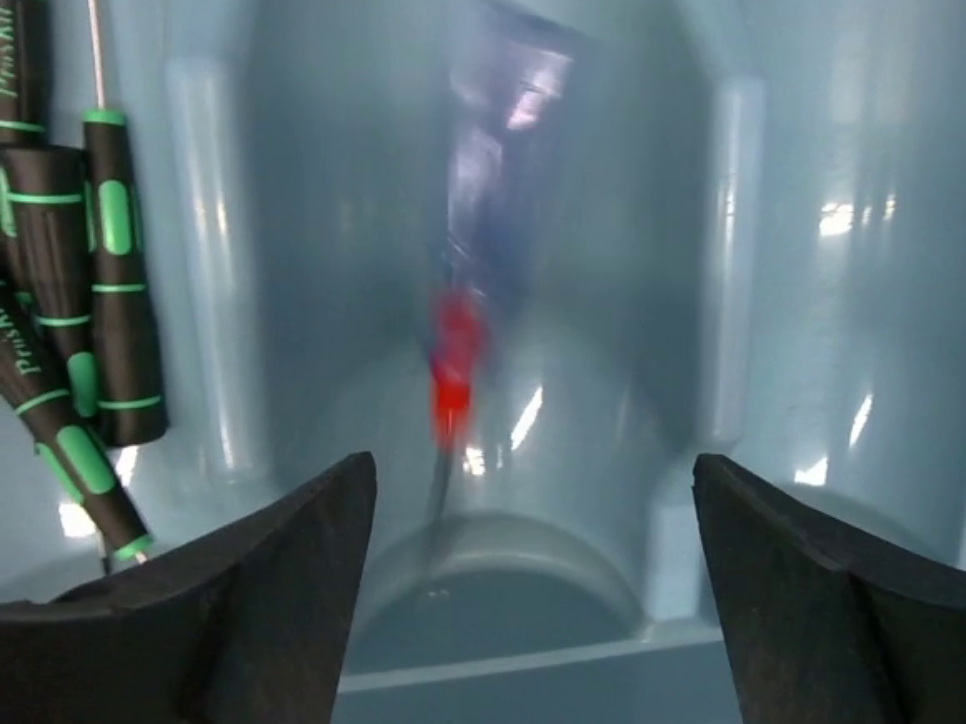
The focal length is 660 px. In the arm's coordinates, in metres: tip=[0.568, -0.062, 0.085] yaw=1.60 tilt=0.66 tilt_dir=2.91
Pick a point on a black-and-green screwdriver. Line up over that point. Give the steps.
Black-and-green screwdriver: pixel (124, 315)
Spot straight below the gripper: (490, 389)
Offset right in the picture ≈ -0.108 m
Offset up in the picture ≈ 0.029 m
Picture right, in the arm's axes = (cos(yaw), sin(yaw)) = (cos(1.60), sin(1.60)) = (-0.029, 1.000)
Picture up, in the arm's axes = (-sin(yaw), cos(yaw)) = (-1.000, -0.029)
Move = offset right × picture right + offset up × picture up = -0.108 × (-0.029, 1.000) + 0.029 × (-1.000, -0.029) = (-0.026, -0.109) m
Target = tip + move = (0.568, -0.062) + (-0.026, -0.109) = (0.542, -0.171) m
Length of the move = √((-0.026)² + (-0.109)²) = 0.112 m
Lined up to begin with (within 0.02 m)? 0.112 ≥ 0.02, so no
